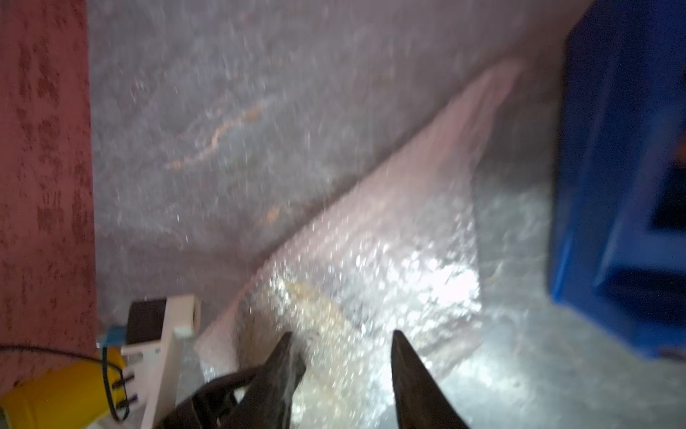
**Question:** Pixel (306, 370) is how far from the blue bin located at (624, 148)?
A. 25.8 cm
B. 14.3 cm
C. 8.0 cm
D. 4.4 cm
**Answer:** A.

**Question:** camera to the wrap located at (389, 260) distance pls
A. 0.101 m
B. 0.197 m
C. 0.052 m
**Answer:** B.

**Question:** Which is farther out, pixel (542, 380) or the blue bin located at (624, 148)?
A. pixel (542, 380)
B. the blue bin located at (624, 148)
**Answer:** A.

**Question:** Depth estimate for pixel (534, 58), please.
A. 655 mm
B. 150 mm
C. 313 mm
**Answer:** B.

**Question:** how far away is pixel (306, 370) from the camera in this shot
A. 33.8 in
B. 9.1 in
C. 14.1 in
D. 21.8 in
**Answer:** B.

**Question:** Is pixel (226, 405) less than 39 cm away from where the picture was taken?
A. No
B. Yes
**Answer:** B.

